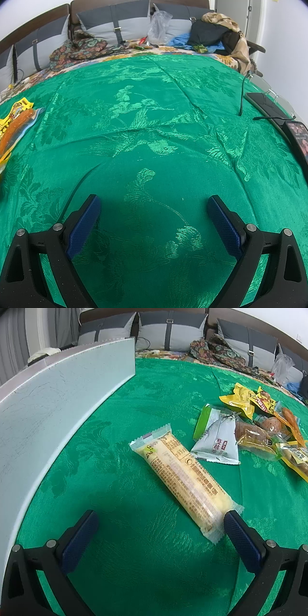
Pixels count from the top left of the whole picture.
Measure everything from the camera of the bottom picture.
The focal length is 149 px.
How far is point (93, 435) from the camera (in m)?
0.17
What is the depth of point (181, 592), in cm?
7.9
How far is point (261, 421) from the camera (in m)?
0.18
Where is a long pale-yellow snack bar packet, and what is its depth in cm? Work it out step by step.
Location: (182, 479)
Edges: (172, 494), (203, 467)
Apparent span = √((203 - 172)² + (494 - 467)²) = 41 px
Real span ≈ 3.5 cm
Distance = focal length · real span / apparent span = 149 · 3.5 / 41 = 12.7 cm
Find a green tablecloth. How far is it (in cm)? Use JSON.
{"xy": [134, 404], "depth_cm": 21.3}
